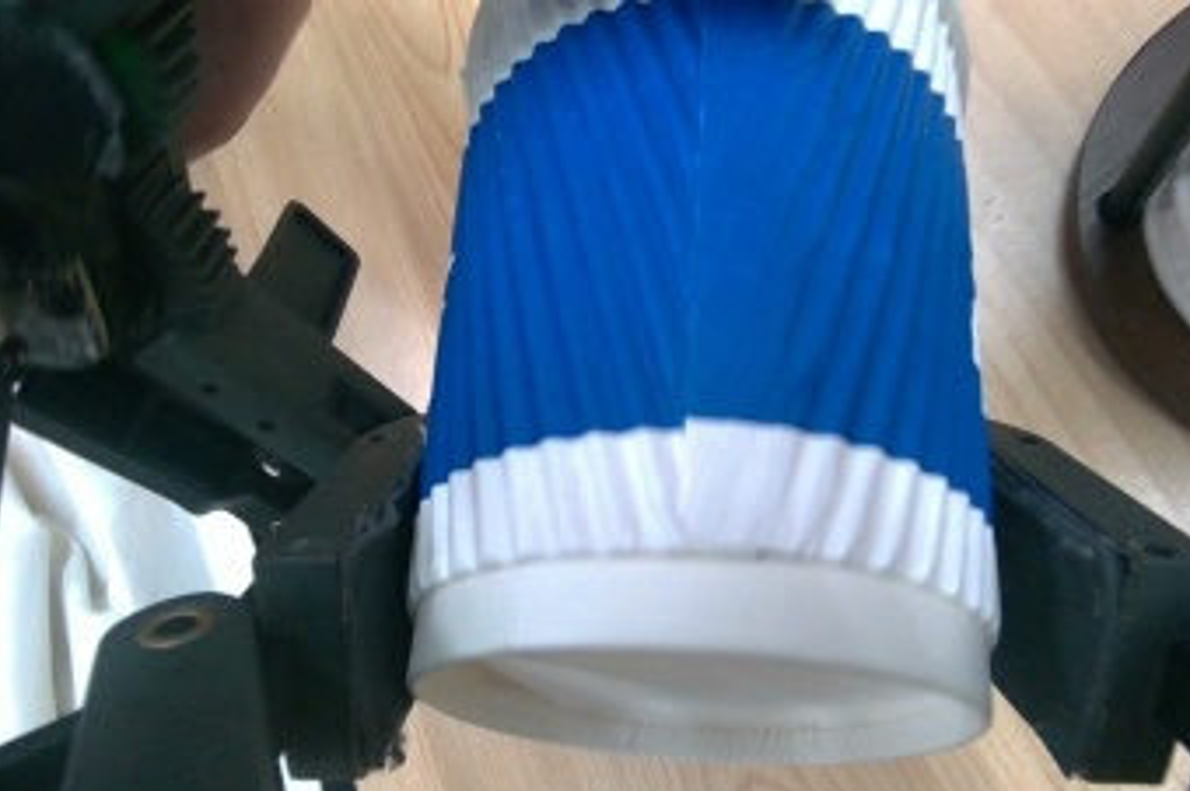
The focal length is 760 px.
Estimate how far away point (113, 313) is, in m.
0.108
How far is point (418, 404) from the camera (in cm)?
21.3
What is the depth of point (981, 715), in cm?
7.0
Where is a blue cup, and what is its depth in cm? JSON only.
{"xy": [701, 264], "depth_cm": 6.4}
